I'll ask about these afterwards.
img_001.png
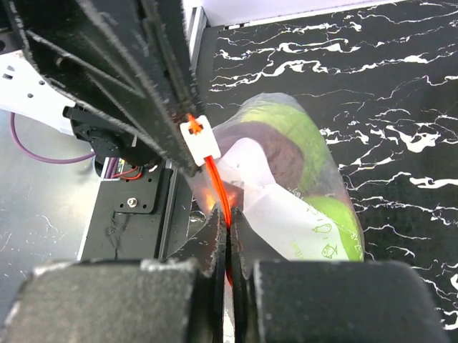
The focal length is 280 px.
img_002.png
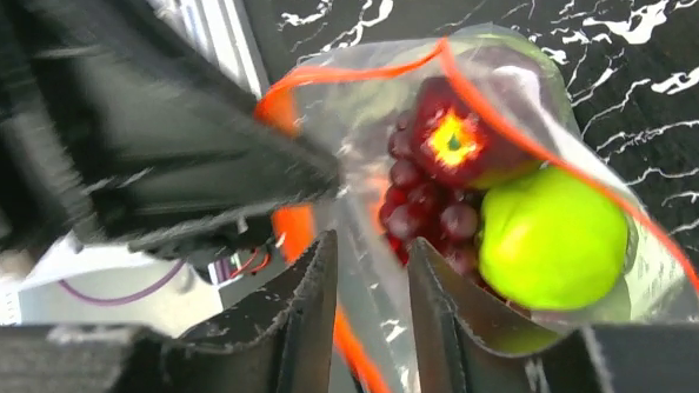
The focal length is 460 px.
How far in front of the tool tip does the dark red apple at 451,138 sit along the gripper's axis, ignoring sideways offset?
roughly 0.073m
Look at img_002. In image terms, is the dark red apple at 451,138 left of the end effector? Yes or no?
no
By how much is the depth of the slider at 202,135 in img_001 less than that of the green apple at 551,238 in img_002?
0.113m
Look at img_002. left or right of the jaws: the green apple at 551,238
right
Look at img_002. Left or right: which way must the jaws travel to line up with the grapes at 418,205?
right
